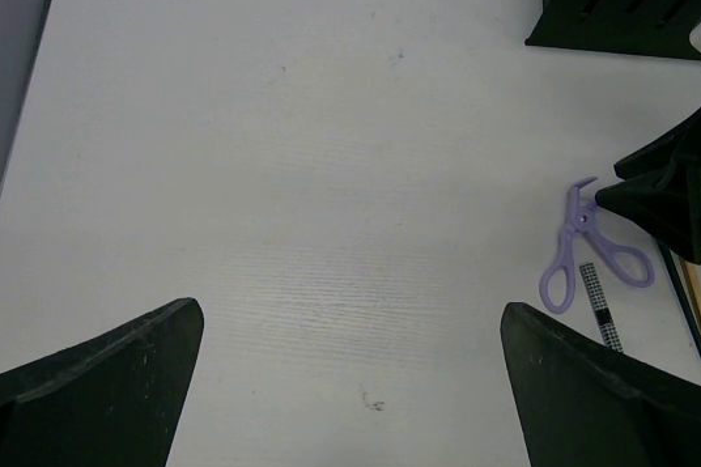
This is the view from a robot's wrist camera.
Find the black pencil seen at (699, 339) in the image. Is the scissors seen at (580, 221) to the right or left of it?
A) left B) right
A
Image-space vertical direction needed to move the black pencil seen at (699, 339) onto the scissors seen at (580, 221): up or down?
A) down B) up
B
